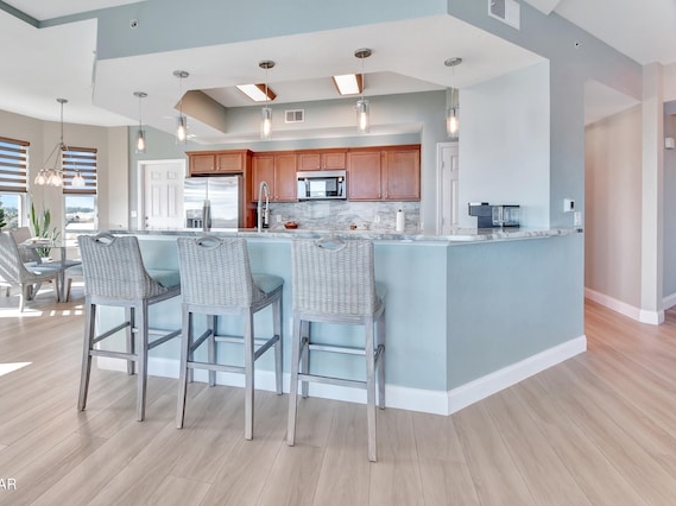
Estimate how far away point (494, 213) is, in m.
3.014
